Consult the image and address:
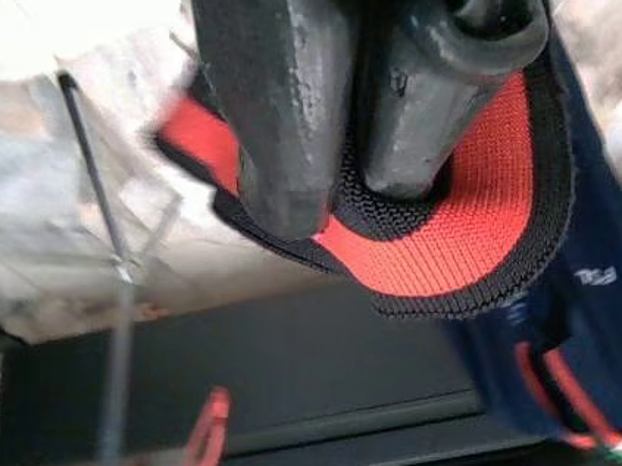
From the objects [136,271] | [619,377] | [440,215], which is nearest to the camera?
[440,215]

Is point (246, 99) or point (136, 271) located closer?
point (246, 99)

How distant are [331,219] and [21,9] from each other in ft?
3.41

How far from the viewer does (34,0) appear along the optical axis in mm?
942

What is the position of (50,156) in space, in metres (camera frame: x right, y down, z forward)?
(-0.543, -0.158, 1.227)

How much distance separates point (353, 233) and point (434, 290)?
19mm

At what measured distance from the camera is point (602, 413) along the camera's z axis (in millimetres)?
645

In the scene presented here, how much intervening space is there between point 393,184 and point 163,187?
133.9cm

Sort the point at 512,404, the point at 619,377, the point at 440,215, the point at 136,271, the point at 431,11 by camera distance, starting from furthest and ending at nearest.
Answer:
the point at 136,271
the point at 512,404
the point at 619,377
the point at 440,215
the point at 431,11

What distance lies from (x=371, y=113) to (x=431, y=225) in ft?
0.09

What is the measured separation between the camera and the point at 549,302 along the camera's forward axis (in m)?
0.72

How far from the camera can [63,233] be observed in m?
1.47

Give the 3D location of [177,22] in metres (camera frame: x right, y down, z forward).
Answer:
(-0.226, -0.354, 1.008)

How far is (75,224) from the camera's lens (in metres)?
1.44

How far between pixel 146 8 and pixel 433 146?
3.329 feet

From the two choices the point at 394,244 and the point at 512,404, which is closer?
the point at 394,244

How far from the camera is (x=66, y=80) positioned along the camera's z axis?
104.9 cm

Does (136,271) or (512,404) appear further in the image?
(136,271)

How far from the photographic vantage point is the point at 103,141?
121.6 cm

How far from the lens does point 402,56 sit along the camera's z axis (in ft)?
0.20

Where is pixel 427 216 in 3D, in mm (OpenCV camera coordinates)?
(18, -2, 88)

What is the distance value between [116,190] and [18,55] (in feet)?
1.32

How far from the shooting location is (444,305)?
0.10 meters
